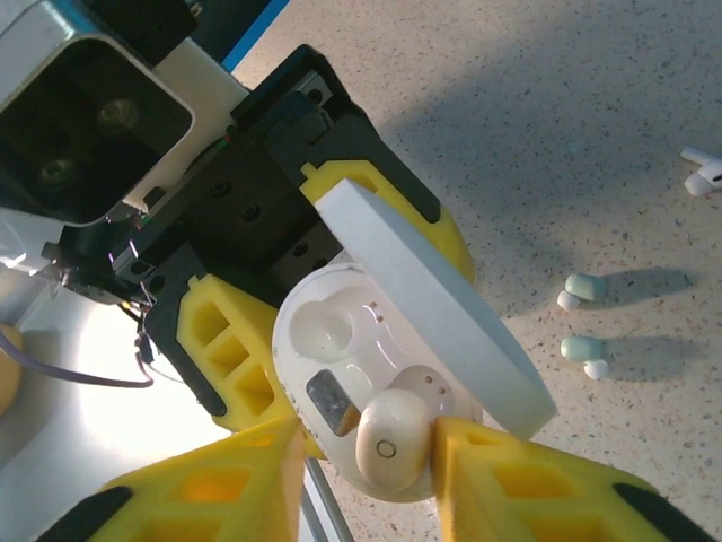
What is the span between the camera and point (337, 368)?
0.341 feet

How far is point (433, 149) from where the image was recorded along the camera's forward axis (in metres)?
0.359

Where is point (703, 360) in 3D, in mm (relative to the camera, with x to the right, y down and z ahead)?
(171, 43, 219)

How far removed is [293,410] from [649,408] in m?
0.203

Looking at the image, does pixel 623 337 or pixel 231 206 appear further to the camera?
pixel 623 337

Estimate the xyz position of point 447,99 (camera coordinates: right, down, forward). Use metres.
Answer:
(0.071, -0.147, 0.368)

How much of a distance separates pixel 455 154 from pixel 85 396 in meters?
0.518

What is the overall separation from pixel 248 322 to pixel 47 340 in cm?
69.7

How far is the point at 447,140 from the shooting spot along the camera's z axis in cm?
35.4

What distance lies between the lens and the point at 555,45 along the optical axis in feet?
1.069

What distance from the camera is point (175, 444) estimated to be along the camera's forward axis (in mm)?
419

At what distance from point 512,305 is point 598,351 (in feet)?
0.192

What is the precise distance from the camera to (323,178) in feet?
0.390

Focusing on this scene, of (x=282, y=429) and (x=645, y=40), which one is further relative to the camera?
(x=645, y=40)

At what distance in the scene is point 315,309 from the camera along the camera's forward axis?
4.39 inches

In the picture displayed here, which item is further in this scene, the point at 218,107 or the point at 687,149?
the point at 687,149

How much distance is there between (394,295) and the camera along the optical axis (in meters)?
0.072

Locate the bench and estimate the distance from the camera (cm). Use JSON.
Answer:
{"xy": [564, 113], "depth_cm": 30.4}
